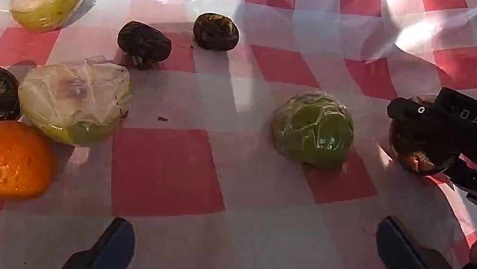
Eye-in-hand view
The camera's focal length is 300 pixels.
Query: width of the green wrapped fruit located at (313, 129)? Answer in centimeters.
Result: 5.6 cm
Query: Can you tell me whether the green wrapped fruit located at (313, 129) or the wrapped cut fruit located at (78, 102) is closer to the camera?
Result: It's the wrapped cut fruit.
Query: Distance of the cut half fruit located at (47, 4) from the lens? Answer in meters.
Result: Close to 0.160 m.
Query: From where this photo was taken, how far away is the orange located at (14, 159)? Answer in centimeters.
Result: About 8.8 cm from the camera.
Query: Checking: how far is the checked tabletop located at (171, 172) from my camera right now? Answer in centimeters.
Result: Its depth is about 15.0 cm.
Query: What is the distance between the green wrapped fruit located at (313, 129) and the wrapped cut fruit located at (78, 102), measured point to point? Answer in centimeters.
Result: The distance is about 13.0 cm.
